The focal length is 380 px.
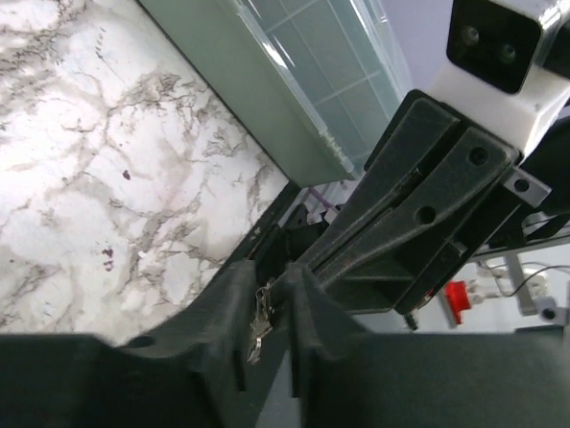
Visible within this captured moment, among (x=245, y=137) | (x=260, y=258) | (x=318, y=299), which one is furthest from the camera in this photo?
(x=245, y=137)

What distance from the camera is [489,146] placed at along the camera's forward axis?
0.156 meters

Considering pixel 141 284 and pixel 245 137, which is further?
pixel 245 137

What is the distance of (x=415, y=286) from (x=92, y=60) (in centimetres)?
35.2

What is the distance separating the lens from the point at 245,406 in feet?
1.312

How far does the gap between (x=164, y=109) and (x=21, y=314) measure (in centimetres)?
25.7

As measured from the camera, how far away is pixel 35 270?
0.875 feet

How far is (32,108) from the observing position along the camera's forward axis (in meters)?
0.297

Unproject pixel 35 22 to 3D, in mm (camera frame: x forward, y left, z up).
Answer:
(320, 212, 162)

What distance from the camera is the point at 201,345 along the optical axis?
74mm

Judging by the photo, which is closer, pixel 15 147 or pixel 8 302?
pixel 8 302

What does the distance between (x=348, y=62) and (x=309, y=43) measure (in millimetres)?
53

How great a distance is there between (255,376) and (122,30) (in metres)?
0.408

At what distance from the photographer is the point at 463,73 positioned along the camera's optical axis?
0.183 metres

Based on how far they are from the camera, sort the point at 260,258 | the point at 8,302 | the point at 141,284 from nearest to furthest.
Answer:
the point at 8,302 < the point at 141,284 < the point at 260,258

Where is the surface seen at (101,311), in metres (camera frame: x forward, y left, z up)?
(0.299, 0.148, -0.078)

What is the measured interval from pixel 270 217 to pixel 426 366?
52.0 centimetres

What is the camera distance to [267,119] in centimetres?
52.9

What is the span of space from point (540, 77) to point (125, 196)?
322 mm

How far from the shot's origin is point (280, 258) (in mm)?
532

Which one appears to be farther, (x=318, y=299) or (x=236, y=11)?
(x=236, y=11)

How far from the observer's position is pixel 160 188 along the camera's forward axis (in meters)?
0.388

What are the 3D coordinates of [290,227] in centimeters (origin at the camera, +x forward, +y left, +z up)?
(57.3, -0.8, -2.1)
